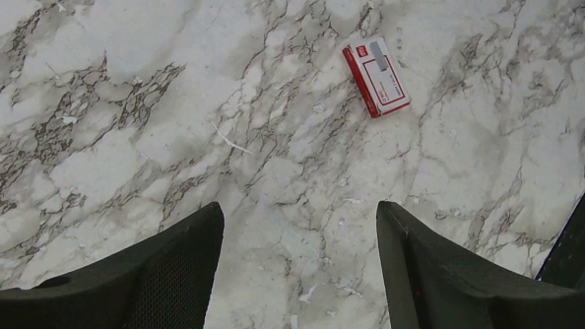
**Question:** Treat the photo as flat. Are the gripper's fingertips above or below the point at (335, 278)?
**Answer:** above

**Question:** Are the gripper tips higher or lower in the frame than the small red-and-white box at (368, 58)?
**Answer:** lower

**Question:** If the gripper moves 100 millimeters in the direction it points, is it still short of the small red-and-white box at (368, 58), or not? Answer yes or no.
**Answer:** yes

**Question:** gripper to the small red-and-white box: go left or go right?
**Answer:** right

